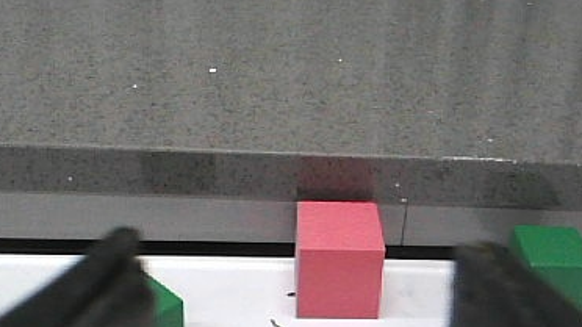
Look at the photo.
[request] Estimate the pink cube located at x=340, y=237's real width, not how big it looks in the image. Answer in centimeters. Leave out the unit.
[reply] 5.9
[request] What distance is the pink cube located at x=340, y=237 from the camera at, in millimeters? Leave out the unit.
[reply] 532
